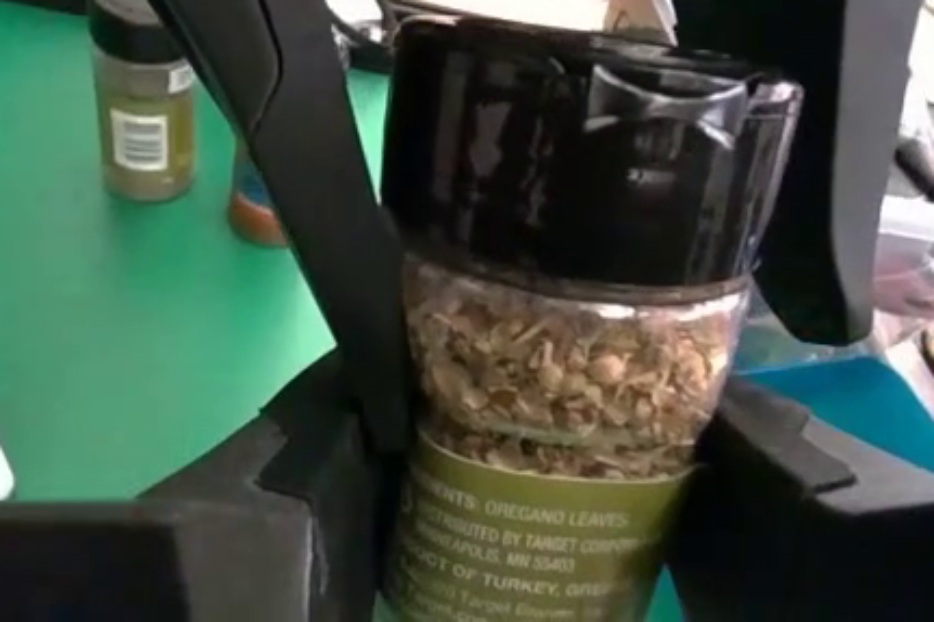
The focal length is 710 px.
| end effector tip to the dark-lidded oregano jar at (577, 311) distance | 1.7 in. |
